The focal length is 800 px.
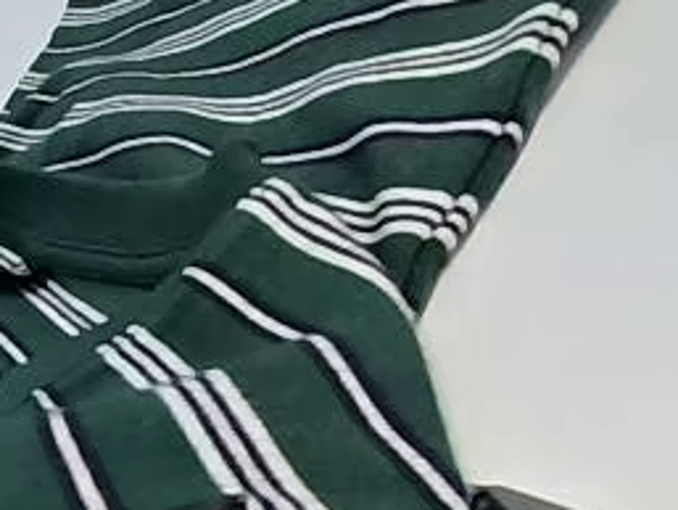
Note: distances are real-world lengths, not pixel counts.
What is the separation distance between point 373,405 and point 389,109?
87 millimetres

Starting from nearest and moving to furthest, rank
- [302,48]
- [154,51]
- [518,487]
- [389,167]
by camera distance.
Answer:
[518,487] < [389,167] < [302,48] < [154,51]

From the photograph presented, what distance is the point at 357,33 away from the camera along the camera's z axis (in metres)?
0.226

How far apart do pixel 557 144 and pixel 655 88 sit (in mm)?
19

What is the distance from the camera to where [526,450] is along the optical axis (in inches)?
4.42

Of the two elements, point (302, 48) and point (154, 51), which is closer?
point (302, 48)

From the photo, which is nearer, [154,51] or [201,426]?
[201,426]

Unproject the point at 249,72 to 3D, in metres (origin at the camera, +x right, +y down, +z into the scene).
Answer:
(-0.026, -0.052, 0.256)

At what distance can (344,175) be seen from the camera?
18.4 cm

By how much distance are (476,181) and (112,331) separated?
0.301 ft

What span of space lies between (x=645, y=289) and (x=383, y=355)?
4.2 cm

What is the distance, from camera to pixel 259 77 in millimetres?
247

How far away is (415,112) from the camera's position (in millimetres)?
182

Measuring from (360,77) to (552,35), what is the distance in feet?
0.176

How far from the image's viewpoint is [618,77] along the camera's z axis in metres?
0.154

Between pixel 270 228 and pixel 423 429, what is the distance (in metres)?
0.069

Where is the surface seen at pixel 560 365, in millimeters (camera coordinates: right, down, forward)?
(34, 17, 119)

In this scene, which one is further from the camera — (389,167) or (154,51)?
(154,51)

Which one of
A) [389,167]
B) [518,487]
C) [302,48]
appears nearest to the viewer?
[518,487]

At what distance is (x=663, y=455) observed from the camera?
10.0cm

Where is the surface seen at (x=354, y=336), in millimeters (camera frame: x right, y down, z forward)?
(3, 14, 138)

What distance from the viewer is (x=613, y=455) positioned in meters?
0.104

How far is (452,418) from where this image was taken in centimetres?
12.5
